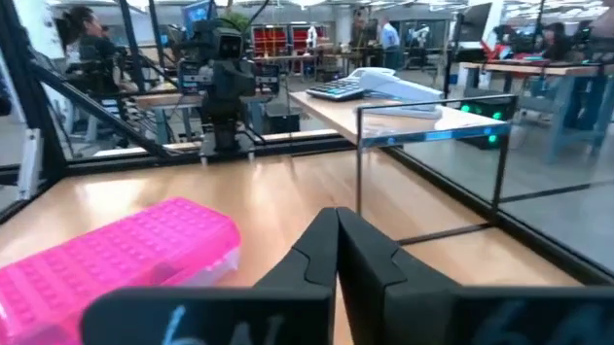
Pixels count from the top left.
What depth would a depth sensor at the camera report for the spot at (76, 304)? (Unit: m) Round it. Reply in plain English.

Relative to the camera, the spot at (76, 304) sits at a depth of 0.24 m.

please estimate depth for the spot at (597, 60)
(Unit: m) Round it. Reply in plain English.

The spot at (597, 60) is at a depth of 2.54 m.

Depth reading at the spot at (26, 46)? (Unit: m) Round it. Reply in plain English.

The range from the camera to the spot at (26, 46) is 0.59 m.

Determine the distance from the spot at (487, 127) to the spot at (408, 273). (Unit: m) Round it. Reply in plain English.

Straight-line distance, the spot at (487, 127) to the spot at (408, 273): 0.38 m.

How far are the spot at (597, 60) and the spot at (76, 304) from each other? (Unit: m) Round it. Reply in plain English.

The segment joining the spot at (597, 60) and the spot at (76, 304) has a length of 3.58 m.

